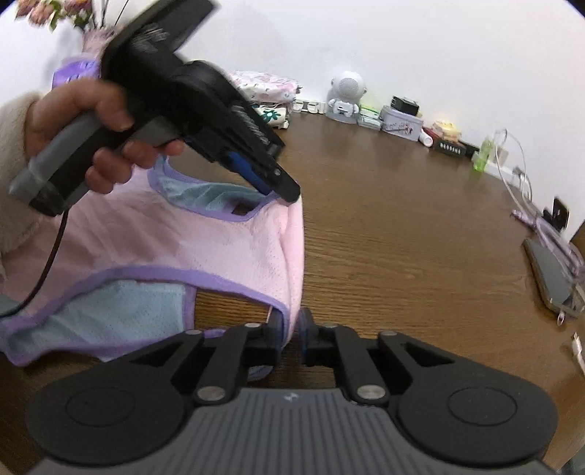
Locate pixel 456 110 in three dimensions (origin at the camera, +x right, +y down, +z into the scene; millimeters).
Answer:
(475, -395, 615)

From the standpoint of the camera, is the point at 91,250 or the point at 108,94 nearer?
the point at 108,94

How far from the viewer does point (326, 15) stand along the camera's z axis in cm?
49.5

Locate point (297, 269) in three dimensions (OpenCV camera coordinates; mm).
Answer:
(4, 17, 196)

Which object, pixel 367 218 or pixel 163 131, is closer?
pixel 163 131

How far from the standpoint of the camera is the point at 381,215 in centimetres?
29.9

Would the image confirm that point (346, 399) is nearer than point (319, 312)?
Yes

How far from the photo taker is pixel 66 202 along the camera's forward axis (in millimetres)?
136

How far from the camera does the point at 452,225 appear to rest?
0.316 metres

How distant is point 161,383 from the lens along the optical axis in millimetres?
55

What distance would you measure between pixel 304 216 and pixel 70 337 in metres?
0.233

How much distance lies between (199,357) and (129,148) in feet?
0.451

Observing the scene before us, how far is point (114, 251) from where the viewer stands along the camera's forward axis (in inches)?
7.34

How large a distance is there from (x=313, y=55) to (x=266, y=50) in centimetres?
12.1

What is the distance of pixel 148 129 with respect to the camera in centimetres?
14.2

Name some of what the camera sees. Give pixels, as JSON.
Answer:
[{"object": "pink mesh garment", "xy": [219, 252]}]

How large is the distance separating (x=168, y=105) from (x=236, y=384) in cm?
14.7

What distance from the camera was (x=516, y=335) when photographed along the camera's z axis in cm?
18.8
